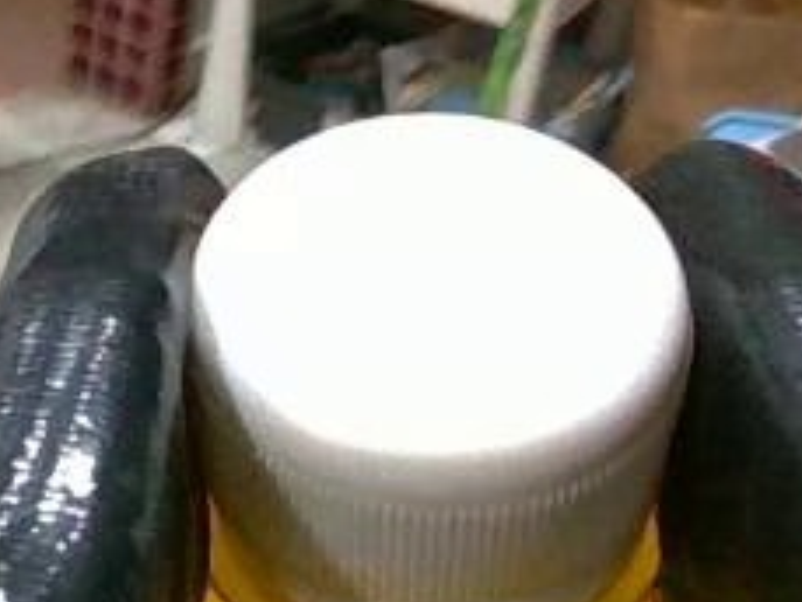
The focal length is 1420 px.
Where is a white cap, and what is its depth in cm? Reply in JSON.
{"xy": [443, 306], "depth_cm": 7.5}
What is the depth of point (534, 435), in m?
0.069
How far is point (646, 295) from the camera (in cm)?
7.4
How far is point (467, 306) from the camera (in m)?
0.075
